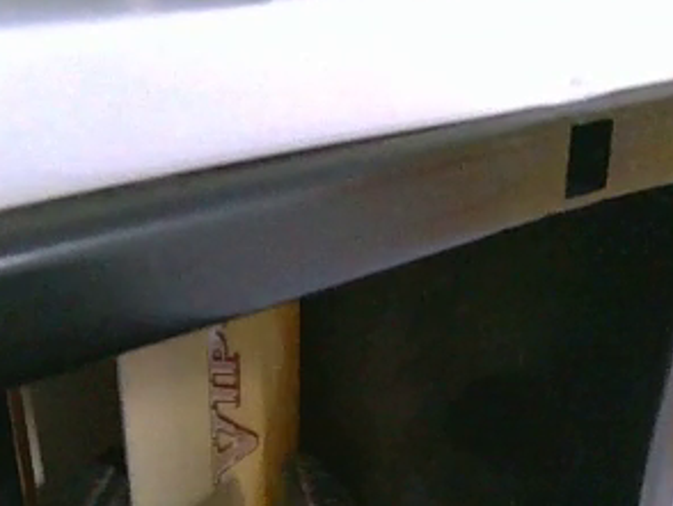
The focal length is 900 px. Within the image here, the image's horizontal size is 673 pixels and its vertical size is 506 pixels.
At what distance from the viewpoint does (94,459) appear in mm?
134

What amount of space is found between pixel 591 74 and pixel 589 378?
0.050m

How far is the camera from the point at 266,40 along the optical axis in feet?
0.206

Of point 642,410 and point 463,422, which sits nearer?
point 642,410

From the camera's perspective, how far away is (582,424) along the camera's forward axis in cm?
12.7

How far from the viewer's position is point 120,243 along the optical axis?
0.186ft

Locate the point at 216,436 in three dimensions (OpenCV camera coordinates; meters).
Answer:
(-0.020, 0.031, 0.150)

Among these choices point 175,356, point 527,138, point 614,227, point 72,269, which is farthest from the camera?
point 175,356

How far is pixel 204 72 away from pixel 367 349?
0.104 metres

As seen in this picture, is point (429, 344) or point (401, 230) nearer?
point (401, 230)

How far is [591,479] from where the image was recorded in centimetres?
12.8

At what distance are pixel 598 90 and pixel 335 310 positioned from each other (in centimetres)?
8.2

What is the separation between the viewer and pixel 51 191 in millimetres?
54

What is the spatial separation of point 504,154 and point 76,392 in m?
0.085

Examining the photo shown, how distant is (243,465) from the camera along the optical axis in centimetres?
15.9

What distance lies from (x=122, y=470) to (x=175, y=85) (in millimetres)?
89

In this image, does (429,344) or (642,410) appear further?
(429,344)

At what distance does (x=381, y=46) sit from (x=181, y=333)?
2.6cm

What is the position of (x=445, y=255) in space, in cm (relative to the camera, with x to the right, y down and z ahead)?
(1.6, 0.1, 14.1)

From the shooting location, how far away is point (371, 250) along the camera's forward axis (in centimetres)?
7.2

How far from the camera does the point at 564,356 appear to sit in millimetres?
128

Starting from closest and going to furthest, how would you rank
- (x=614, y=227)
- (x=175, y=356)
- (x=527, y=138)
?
1. (x=527, y=138)
2. (x=614, y=227)
3. (x=175, y=356)

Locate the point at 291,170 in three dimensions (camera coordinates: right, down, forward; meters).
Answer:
(-0.003, -0.006, 0.066)
